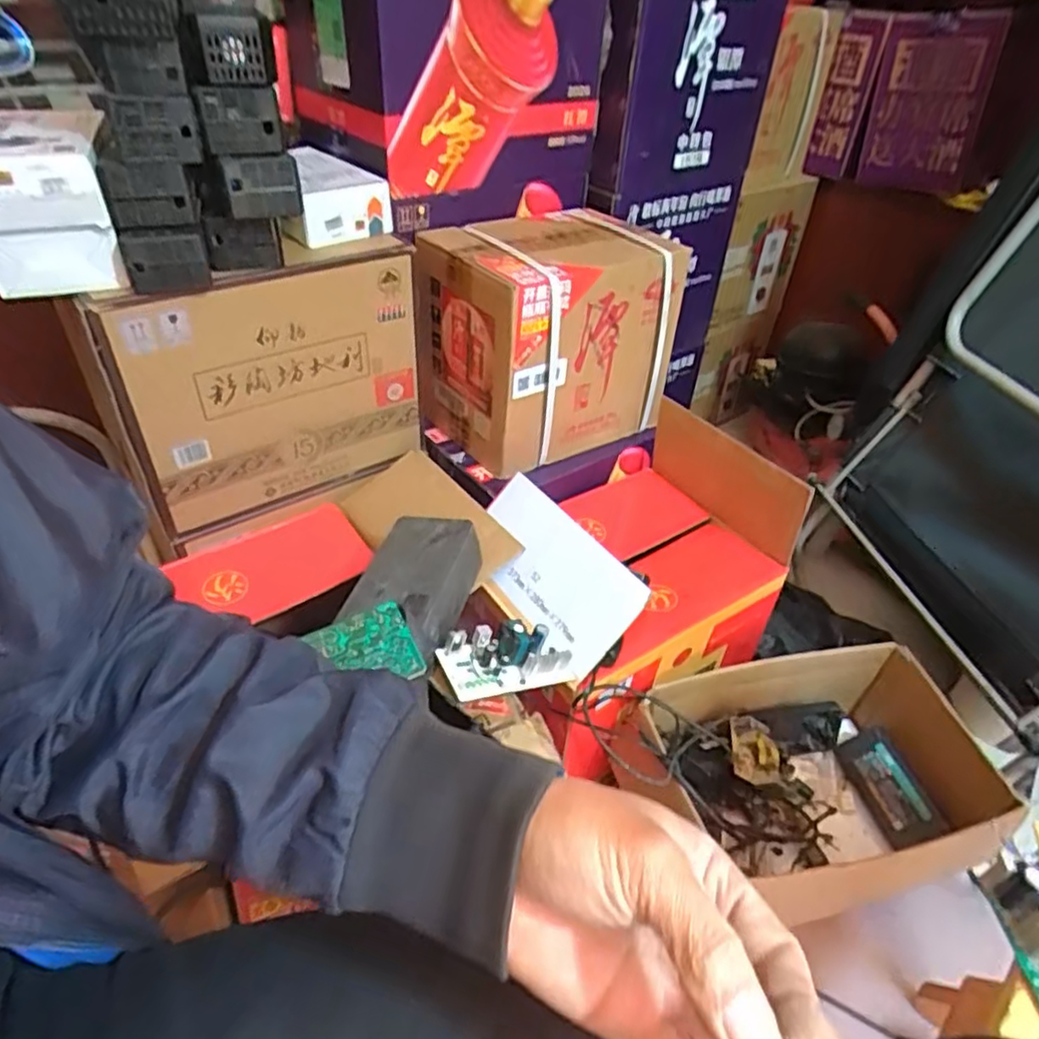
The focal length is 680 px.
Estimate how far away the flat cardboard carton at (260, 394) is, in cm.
87.7
